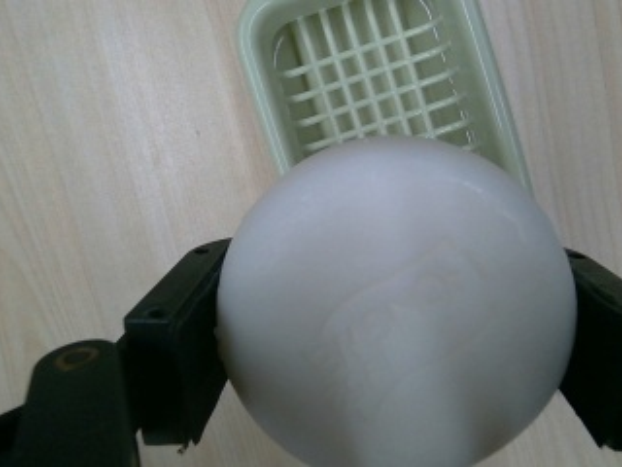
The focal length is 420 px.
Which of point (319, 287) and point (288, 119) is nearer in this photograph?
point (319, 287)

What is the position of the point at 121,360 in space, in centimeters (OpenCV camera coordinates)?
(-2.9, 1.9, 6.6)

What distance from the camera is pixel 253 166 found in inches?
7.32

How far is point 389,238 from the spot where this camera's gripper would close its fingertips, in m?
0.048

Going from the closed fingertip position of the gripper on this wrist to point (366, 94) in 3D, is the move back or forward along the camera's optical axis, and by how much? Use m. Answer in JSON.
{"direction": "forward", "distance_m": 0.051}

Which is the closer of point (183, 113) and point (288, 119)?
point (288, 119)

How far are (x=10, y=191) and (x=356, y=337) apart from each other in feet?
0.637

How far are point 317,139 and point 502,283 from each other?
11.3 centimetres

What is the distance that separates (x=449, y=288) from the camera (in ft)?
0.209

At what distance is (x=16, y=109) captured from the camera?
19.2 centimetres

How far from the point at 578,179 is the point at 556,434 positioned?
0.384 feet

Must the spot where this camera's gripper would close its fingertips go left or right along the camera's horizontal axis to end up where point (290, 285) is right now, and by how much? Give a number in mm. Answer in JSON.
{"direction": "left", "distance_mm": 20}

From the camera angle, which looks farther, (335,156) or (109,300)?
(109,300)

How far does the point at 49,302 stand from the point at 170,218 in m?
0.068

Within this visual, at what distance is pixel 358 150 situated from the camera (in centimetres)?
6.9

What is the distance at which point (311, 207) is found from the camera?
0.219 feet

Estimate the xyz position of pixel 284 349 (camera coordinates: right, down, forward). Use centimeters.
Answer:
(-0.4, 1.9, 7.0)

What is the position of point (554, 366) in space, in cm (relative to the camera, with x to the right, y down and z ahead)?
(4.2, 2.3, 6.9)

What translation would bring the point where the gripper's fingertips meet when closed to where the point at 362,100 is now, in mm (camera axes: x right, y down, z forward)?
(4, -58, 51)

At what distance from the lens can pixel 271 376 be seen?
7.2 centimetres

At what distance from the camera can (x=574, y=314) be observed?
0.071 meters

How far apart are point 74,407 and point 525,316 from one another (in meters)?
0.066

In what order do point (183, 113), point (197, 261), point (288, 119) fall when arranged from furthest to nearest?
point (183, 113) > point (288, 119) > point (197, 261)

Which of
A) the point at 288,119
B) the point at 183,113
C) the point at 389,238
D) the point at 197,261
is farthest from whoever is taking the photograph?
the point at 183,113

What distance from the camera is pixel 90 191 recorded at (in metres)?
0.193

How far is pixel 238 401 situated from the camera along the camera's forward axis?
0.648ft

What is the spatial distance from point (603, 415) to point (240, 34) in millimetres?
148
